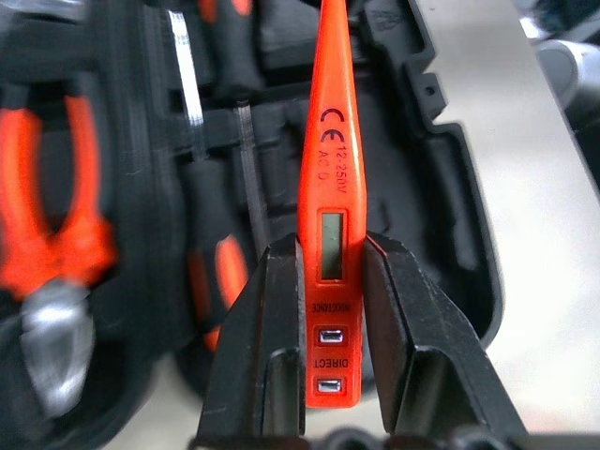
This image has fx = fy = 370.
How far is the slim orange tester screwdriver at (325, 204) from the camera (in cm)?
8.6
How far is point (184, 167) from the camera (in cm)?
16.0
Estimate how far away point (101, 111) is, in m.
0.160
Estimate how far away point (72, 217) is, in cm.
14.9
